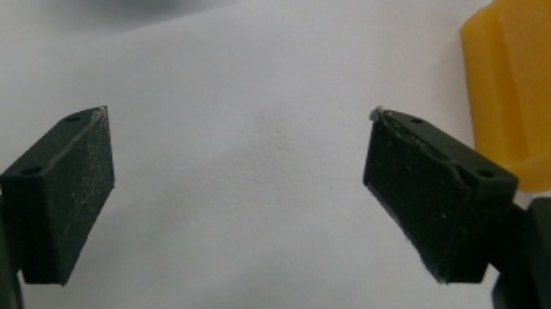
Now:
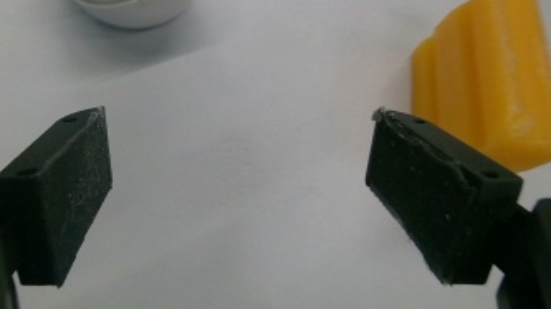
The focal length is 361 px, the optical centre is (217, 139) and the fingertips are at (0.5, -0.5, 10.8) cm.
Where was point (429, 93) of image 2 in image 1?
[494, 69]
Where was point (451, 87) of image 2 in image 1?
[536, 57]
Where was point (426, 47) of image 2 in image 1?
[482, 17]
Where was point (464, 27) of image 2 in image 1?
out of view
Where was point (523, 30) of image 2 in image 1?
out of view
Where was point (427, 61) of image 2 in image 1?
[488, 33]
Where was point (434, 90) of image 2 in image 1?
[503, 64]
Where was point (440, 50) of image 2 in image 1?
[508, 17]
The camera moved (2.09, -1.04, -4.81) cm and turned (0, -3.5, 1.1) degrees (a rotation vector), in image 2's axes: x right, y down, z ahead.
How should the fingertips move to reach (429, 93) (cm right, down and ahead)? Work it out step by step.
Match in image 1: (494, 69)
Lens distortion: small
With the camera's turn undone = (494, 69) rotated by (0, 3.5, -1.1) degrees = (529, 60)
Shift in x = 529 − 429 = 100 px
Pixels from centre = 529 − 217 = 312 px
Depth = (focal length × move right − pixels from centre × move ahead) ÷ shift = (361 × 2.09 − 312 × (-4.81)) ÷ 100 = (754.49 − (-1500.72)) ÷ 100 = 2255.21 ÷ 100 = 22.6 cm
Right of the camera ≈ 13.5 cm
Down from the camera ≈ -2.9 cm
Offset = (right, down, depth) − fingertips = (13.5, -2.9, 22.6) − (0.5, -0.5, 10.8) = (13.0, -2.4, 11.8) cm
Between the fingers? no
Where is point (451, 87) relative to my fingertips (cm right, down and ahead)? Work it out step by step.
Match in image 1: (536, 57)
Lens distortion: small
With the camera's turn undone = (536, 57) rotated by (0, 3.5, -1.1) degrees = (576, 45)
Shift in x = 576 − 451 = 125 px
Pixels from centre = 576 − 217 = 359 px
Depth = (focal length × move right − pixels from centre × move ahead) ÷ shift = (361 × 2.09 − 359 × (-4.81)) ÷ 125 = (754.49 − (-1726.79)) ÷ 125 = 2481.28 ÷ 125 = 19.9 cm
Right of the camera ≈ 13.1 cm
Down from the camera ≈ -2.9 cm
Offset = (right, down, depth) − fingertips = (13.1, -2.9, 19.9) − (0.5, -0.5, 10.8) = (12.6, -2.4, 9.1) cm
Between the fingers? no
